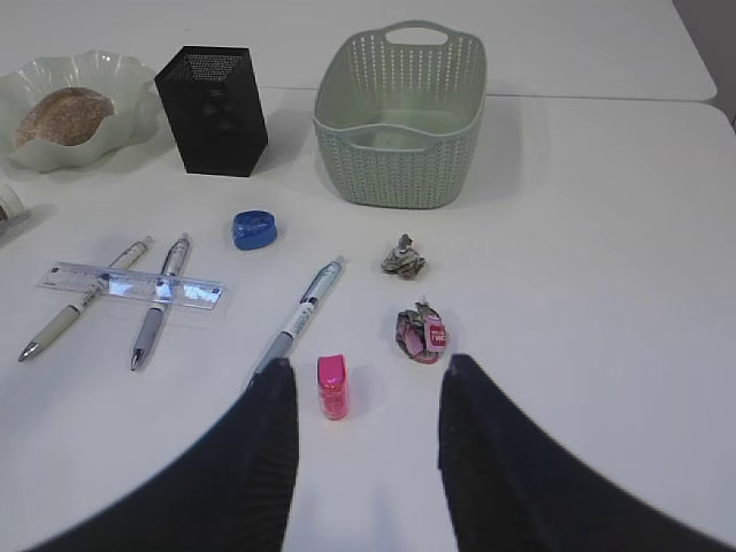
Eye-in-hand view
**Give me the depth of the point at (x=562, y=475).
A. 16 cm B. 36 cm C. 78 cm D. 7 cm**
D

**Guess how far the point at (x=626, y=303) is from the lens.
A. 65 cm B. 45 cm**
B

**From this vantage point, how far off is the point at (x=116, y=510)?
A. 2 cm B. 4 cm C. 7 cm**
C

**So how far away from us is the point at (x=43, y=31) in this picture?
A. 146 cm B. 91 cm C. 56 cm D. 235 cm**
B

